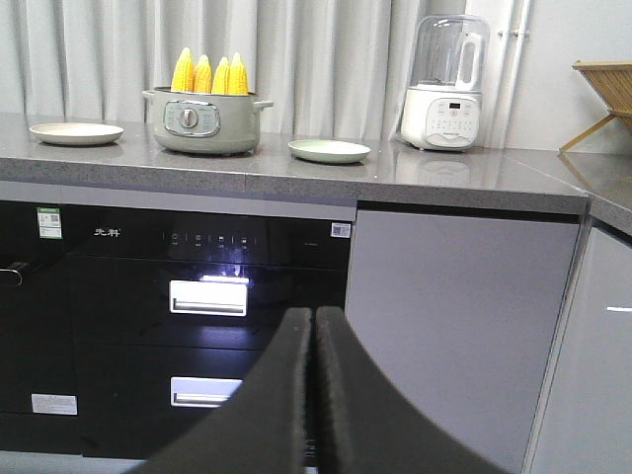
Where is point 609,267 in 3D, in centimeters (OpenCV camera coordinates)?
(54.4, 8.4, 91.4)

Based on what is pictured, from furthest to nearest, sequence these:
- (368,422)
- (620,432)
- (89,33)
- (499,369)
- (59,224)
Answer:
(89,33) > (499,369) > (59,224) > (620,432) > (368,422)

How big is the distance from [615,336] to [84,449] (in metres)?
1.18

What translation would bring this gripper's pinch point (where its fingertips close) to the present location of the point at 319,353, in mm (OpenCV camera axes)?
(1, -4, -25)

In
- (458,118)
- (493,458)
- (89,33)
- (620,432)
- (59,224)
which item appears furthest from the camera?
(89,33)

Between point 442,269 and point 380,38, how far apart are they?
785 millimetres

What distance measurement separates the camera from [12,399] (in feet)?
3.69

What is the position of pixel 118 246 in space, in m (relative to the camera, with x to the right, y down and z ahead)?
(-0.409, 0.051, 1.015)

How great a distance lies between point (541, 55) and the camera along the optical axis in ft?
4.92

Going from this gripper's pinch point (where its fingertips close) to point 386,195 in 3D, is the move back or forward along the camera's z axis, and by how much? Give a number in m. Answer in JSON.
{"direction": "forward", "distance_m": 0.851}

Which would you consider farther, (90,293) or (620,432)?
(90,293)

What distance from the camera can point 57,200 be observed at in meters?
0.98

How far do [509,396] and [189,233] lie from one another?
80.9cm

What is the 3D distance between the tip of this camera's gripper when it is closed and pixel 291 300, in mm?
951

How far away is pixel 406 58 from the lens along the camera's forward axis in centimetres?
148.5

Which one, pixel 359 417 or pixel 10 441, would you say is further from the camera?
pixel 10 441

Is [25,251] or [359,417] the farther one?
[25,251]

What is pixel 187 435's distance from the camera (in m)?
0.07

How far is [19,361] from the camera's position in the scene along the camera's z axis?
1092mm

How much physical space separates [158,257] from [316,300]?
1.134ft

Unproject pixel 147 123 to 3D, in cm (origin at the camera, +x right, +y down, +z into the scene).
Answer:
(-53.1, -31.0, 154.9)

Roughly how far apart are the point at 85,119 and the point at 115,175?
0.70 metres

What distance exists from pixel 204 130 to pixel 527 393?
93.4 centimetres

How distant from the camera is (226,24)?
1479mm

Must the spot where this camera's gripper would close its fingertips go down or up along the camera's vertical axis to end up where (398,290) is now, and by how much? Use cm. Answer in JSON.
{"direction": "down", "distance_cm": 11.8}

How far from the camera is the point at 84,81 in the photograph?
152.1 cm

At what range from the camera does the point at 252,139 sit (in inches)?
44.20
